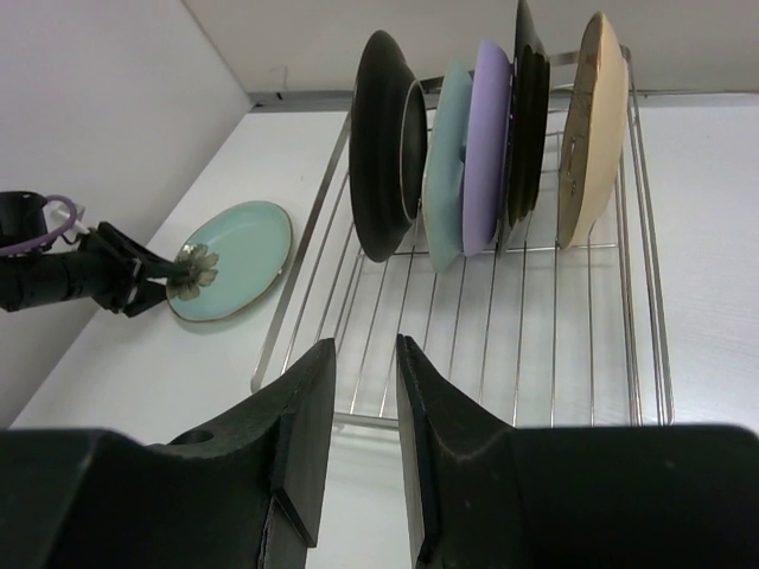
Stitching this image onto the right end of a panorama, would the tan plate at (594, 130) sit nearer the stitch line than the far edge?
no

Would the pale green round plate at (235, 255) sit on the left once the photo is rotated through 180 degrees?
no

